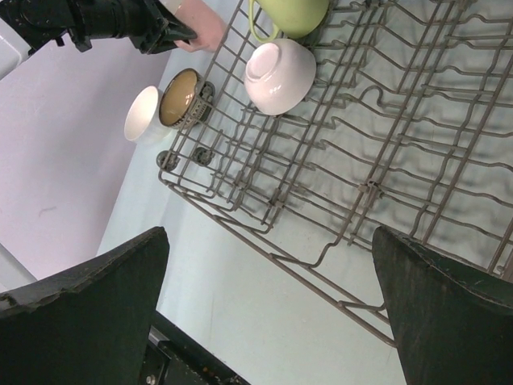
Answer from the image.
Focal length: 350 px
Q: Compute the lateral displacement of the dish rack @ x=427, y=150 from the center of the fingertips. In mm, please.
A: Looks like 159 mm right.
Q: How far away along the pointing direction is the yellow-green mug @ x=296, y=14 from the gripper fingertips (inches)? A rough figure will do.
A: 16 in along the approach axis.
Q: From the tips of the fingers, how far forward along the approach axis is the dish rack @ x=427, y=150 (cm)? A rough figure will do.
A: 17 cm from the fingertips.
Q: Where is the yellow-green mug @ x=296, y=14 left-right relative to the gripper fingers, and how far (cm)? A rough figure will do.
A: About 4 cm right, I think.
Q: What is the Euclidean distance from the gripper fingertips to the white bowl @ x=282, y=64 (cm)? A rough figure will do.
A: 36 cm, roughly.
